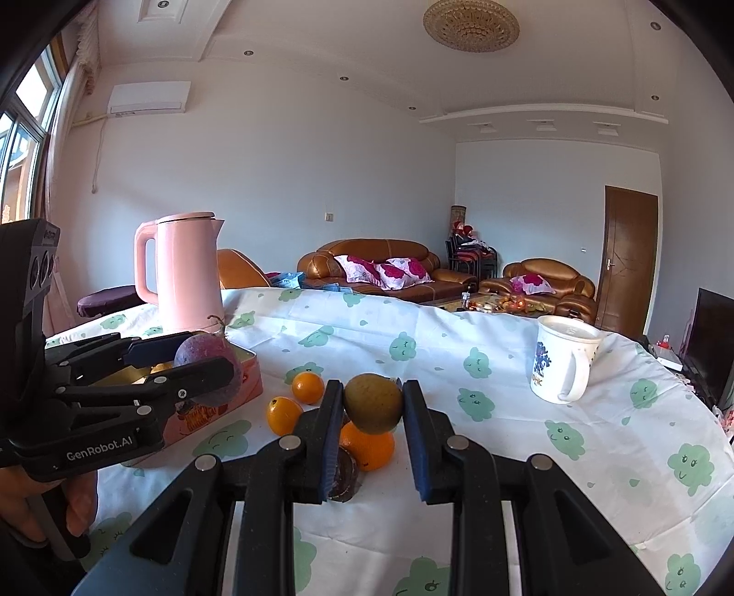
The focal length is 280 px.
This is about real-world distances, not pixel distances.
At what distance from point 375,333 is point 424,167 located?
409.6cm

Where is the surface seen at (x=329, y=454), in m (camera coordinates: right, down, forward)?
(-0.013, 0.043, 0.079)

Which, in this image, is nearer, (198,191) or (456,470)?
(456,470)

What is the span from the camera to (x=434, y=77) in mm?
2291

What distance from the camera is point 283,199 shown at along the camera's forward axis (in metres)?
2.590

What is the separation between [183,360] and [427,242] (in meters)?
4.273

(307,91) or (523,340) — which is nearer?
(523,340)

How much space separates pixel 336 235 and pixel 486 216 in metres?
2.525

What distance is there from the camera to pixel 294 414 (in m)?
0.232

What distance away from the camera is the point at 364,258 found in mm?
3010

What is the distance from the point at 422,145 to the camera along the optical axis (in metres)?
3.652

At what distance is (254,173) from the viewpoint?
7.591ft

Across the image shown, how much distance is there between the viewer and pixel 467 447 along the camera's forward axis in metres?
0.074

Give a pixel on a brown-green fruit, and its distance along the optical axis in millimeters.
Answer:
(373, 402), 106 millimeters

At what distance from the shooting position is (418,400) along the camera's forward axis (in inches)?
4.01

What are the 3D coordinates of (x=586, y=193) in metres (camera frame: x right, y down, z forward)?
(3.041, -1.723, 2.824)

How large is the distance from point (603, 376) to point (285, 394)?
447mm
